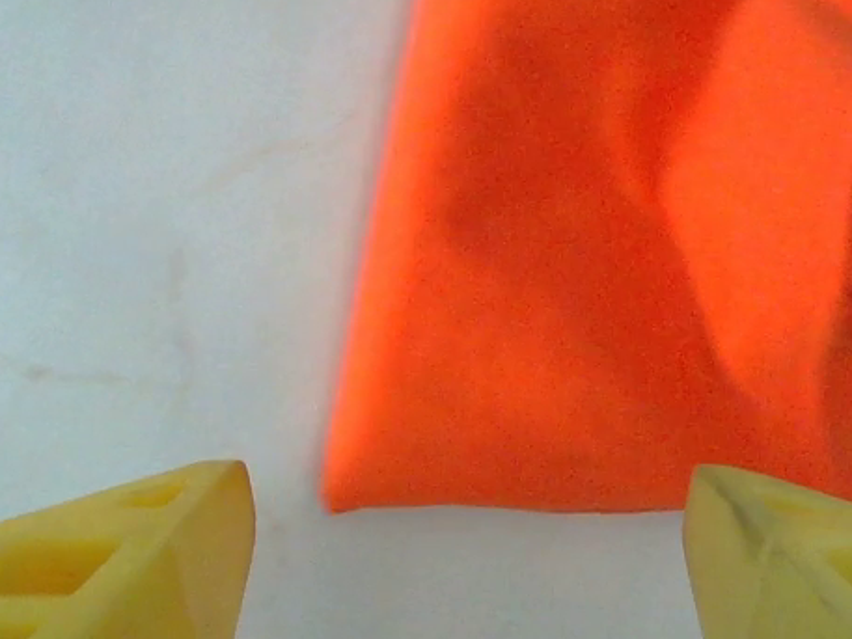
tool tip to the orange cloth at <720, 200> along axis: 161 millimetres
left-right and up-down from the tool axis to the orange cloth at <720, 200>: 85 millimetres right; 29 millimetres down
